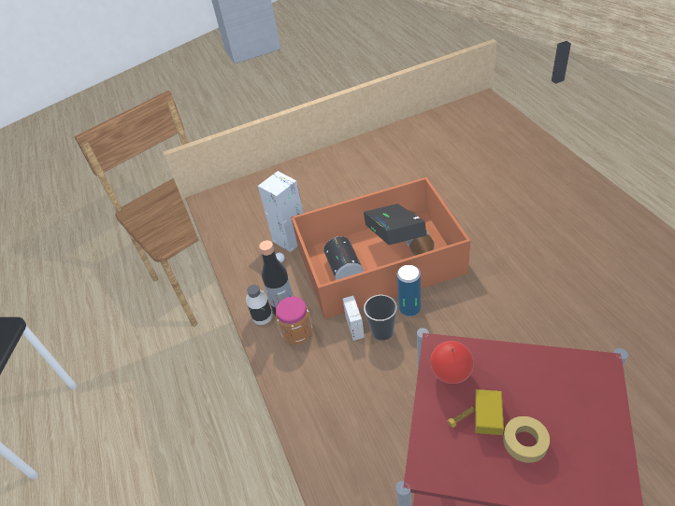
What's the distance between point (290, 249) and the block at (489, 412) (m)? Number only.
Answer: 0.83
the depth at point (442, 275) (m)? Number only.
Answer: 1.43
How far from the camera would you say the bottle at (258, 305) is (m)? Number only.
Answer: 1.37
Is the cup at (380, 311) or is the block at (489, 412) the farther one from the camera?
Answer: cup
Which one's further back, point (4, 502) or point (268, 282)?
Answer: point (4, 502)
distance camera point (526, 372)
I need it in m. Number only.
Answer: 0.93
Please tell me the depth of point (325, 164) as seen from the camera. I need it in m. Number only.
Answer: 1.83
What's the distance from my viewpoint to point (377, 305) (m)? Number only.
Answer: 1.35
